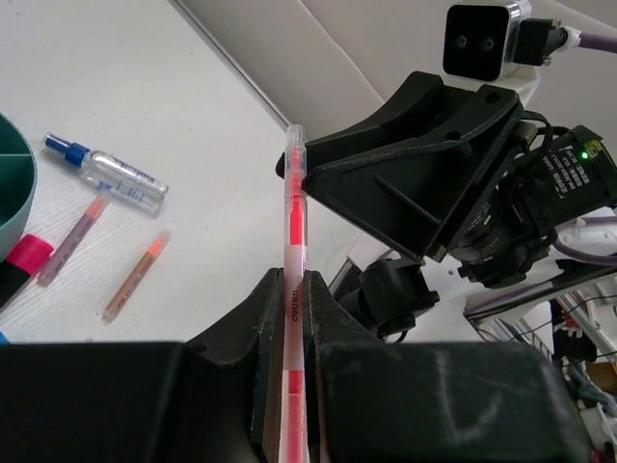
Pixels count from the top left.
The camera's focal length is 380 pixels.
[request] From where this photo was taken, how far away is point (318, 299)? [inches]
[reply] 4.2
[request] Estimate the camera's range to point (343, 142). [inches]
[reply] 7.5
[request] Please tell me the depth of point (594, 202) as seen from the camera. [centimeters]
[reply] 23.5
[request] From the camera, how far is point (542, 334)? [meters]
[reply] 0.938
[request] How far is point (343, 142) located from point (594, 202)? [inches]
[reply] 6.7
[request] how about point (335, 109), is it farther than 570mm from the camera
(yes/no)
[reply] yes
